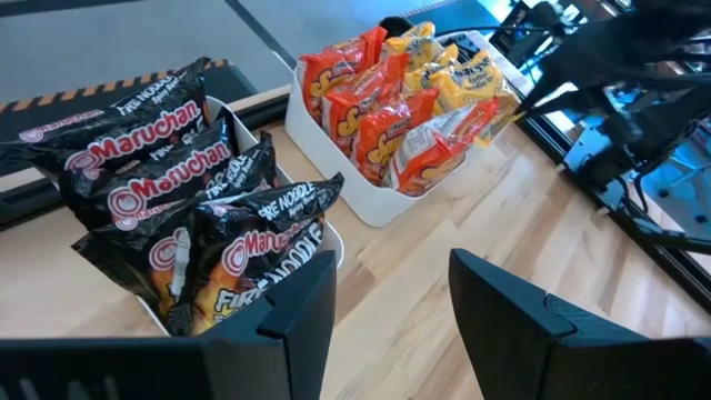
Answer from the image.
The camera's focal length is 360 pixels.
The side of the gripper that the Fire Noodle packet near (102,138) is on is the left.
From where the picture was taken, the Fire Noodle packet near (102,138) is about 22.7 cm away.
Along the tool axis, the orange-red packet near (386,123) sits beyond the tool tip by 27.2 cm.
